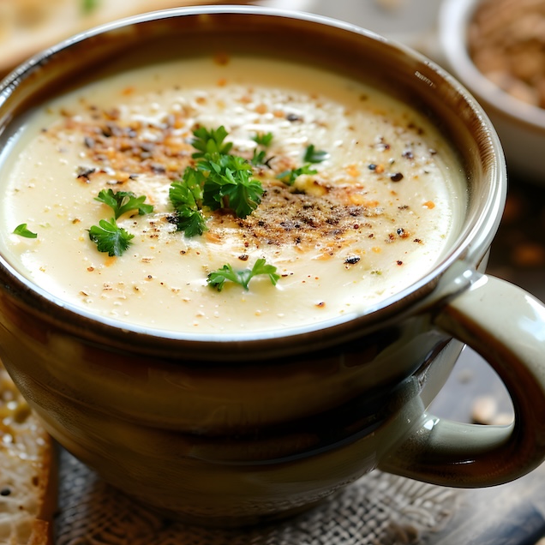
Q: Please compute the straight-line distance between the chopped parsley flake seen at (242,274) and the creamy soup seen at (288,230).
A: 2.1 cm
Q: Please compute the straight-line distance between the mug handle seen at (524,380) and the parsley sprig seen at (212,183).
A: 8.0 cm
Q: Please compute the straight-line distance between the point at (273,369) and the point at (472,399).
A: 12.0 cm
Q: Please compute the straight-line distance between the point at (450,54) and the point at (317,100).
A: 14.2 cm
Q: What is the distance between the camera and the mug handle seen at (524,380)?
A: 28.8 cm
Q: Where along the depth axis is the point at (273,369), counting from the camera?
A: 28.3 cm
